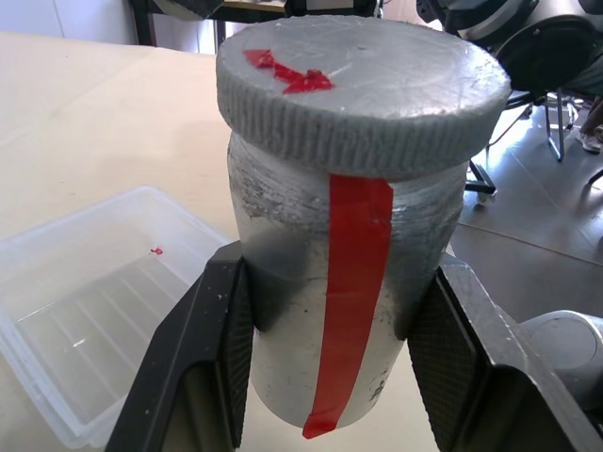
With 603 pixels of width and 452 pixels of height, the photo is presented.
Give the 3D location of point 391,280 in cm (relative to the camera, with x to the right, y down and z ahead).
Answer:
(1.6, 0.9, 6.5)

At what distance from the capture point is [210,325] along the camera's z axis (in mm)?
64

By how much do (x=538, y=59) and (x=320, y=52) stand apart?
26.8 cm

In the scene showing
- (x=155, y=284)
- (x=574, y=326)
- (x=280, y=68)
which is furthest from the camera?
(x=574, y=326)

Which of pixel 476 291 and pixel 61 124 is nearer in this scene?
pixel 476 291

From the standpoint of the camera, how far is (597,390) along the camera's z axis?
30.5 centimetres

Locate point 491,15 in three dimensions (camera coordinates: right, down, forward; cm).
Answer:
(13.1, -14.7, 25.4)

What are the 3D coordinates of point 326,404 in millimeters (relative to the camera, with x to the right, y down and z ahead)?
(6, 44, 91)

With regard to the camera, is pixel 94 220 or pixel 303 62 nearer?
pixel 303 62

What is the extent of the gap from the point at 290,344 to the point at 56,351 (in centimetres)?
15.1

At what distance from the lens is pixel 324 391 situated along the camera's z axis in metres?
0.087

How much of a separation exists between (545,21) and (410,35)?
23.9 cm

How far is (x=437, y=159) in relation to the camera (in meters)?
0.055

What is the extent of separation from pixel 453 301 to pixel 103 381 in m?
0.159

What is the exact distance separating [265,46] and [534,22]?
266 millimetres

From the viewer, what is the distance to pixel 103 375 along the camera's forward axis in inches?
6.52

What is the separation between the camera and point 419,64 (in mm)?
65

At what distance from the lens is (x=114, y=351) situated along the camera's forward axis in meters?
0.178

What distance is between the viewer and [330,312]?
2.70 inches

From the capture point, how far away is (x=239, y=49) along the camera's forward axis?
0.065m

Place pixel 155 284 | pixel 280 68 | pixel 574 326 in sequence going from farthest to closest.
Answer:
pixel 574 326, pixel 155 284, pixel 280 68

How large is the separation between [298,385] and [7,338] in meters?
0.169
